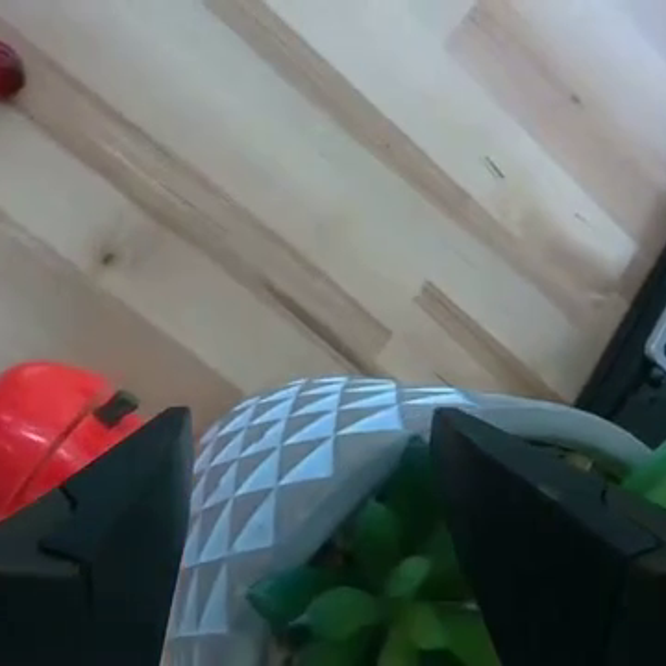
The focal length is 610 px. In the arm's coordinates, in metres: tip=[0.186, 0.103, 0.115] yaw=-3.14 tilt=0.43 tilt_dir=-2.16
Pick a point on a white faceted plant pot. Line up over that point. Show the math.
White faceted plant pot: at (293, 463)
Where the gripper would land: (215, 377)
Offset right in the picture: about 0.000 m
Offset up in the picture: about -0.010 m
Picture right, in the arm's axes = (cos(yaw), sin(yaw)) = (cos(-3.14), sin(-3.14)) = (-1.000, -0.002)
Picture up, in the arm's axes = (-sin(yaw), cos(yaw)) = (0.002, -1.000)
Move = offset right * picture right + offset up * picture up = 0.000 * (-1.000, -0.002) + (-0.010) * (0.002, -1.000) = (0.000, 0.010) m
Target = tip + move = (0.186, 0.103) + (0.000, 0.010) = (0.186, 0.113) m
Distance to move = sqrt(0.000^2 + 0.010^2) = 0.010 m
Already lined up (within 0.02 m)? 0.010 < 0.02, so yes
